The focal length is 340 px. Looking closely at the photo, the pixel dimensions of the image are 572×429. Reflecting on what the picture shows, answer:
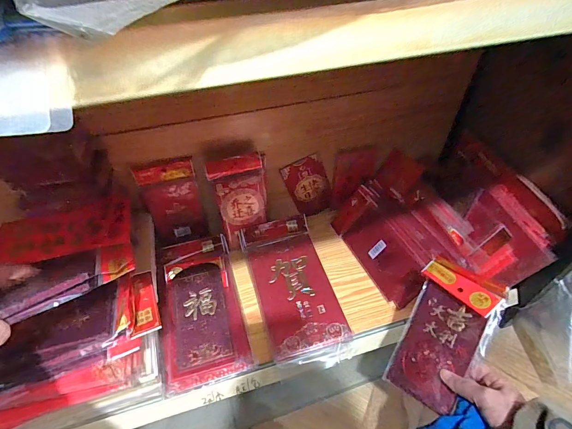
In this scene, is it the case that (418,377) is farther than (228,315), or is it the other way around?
(228,315)

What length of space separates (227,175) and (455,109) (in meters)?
0.463

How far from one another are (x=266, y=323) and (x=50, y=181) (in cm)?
38.4

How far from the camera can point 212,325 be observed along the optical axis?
535 millimetres

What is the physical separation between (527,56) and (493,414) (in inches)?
21.25

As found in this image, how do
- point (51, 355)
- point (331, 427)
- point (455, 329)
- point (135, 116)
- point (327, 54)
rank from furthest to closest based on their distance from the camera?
point (331, 427) > point (135, 116) > point (455, 329) > point (51, 355) > point (327, 54)

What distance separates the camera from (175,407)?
20.52 inches

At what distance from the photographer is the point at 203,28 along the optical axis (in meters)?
0.159

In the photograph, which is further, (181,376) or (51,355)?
(181,376)

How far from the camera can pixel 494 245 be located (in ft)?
1.930

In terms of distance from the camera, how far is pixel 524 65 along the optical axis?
21.95 inches

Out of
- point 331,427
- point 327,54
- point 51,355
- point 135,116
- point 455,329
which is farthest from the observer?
point 331,427

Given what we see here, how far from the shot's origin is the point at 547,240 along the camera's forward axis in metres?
0.558

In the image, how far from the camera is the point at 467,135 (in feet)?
2.257

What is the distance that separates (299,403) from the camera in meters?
0.605

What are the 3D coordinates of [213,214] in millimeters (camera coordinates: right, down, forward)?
(-147, 0, 681)

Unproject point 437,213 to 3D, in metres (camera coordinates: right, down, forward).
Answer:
(0.287, -0.001, 0.635)

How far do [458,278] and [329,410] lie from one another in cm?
33.2

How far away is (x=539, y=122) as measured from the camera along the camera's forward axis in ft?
1.798

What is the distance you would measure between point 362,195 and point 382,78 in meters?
0.225

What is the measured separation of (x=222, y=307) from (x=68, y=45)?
47.0 cm

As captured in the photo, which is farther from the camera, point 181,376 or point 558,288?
point 558,288

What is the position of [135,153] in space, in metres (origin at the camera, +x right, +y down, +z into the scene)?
(-0.242, -0.098, 0.541)
